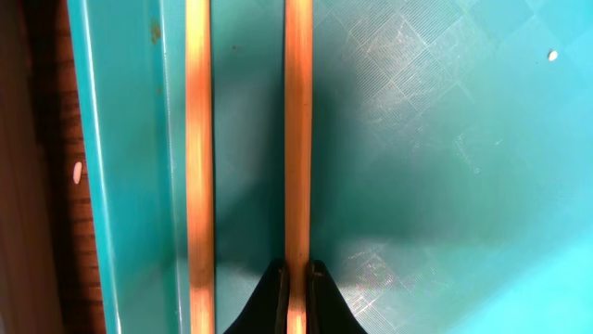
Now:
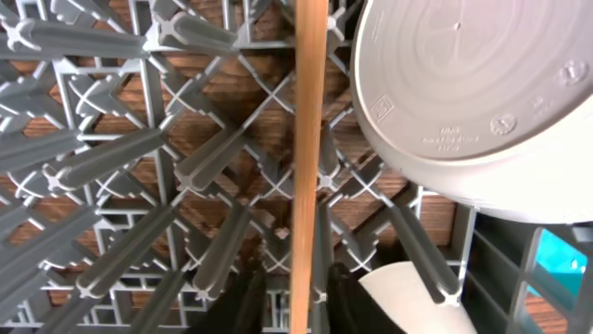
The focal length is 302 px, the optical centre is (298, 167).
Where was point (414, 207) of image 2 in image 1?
out of view
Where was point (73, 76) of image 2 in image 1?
out of view
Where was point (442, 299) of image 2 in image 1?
out of view
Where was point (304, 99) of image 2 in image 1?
moved
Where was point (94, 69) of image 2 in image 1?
out of view
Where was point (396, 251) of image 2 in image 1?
out of view
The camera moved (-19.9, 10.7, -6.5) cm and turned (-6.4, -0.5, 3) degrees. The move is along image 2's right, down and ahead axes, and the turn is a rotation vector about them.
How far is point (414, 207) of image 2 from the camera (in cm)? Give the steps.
Match in image 1: out of view, so can't triangulate
Depth ≈ 20.2 cm
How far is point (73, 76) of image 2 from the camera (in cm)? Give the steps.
Match in image 1: out of view, so can't triangulate
Depth ≈ 17.9 cm
